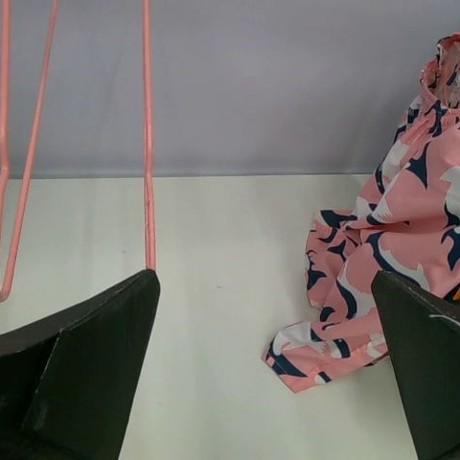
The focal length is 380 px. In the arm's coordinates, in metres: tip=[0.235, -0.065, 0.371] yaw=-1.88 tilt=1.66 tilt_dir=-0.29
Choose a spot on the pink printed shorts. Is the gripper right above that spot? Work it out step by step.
Pink printed shorts: pixel (425, 220)
Going straight down, the gripper lands: below the picture
Offset right in the picture ~ 0.193 m
Offset up in the picture ~ 0.201 m
Picture right, in the arm's axes = (cos(yaw), sin(yaw)) = (cos(-1.88), sin(-1.88)) = (-0.304, -0.953)
Picture up, in the arm's axes = (-sin(yaw), cos(yaw)) = (0.953, -0.304)
Move = offset right * picture right + offset up * picture up = 0.193 * (-0.304, -0.953) + 0.201 * (0.953, -0.304) = (0.133, -0.245) m
Target = tip + move = (0.235, -0.065) + (0.133, -0.245) = (0.368, -0.310) m
Distance to move = sqrt(0.133**2 + (-0.245)**2) = 0.279 m
Lined up (within 0.02 m)? 0.279 >= 0.02, so no
